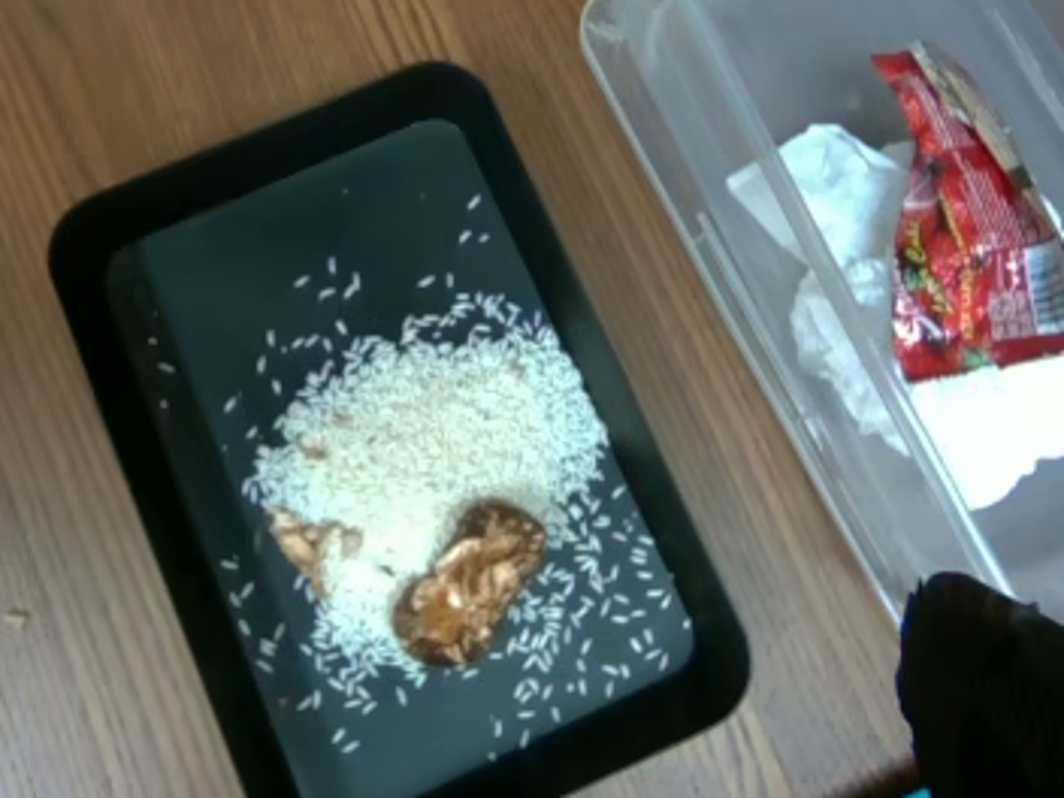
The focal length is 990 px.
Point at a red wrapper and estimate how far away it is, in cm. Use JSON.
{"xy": [968, 237], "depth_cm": 36.3}
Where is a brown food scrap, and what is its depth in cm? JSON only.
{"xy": [473, 575], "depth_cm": 38.2}
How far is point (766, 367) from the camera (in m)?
0.41
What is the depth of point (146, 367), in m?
0.41
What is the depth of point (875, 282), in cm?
38.6
